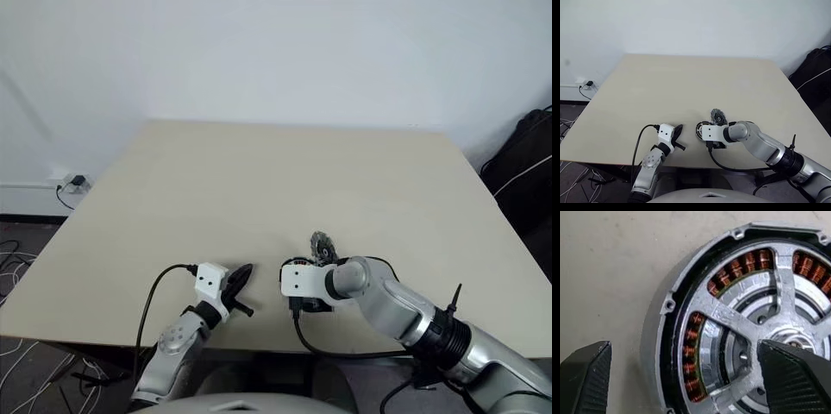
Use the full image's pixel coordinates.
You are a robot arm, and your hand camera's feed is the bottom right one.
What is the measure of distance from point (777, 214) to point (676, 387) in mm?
89

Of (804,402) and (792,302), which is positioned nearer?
(804,402)

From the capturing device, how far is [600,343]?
0.098 meters

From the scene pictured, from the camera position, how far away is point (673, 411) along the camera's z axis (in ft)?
0.363

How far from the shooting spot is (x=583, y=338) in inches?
4.63

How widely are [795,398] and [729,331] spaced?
1.54 inches

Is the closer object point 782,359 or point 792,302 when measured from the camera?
point 782,359

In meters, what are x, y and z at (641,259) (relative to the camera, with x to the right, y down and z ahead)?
(-0.021, -0.021, 0.128)

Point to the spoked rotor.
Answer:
(777, 334)

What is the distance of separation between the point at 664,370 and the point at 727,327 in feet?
0.086

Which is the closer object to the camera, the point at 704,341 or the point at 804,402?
the point at 804,402

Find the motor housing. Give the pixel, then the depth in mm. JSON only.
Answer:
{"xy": [745, 332], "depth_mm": 116}

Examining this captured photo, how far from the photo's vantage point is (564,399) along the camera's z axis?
0.066 meters

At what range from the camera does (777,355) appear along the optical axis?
93 millimetres

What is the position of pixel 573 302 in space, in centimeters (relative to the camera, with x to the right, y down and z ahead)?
(-4.5, -0.4, 11.7)

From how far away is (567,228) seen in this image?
11.7cm

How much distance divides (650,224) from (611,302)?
0.034m

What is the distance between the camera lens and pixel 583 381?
0.071m

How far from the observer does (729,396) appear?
11.5cm
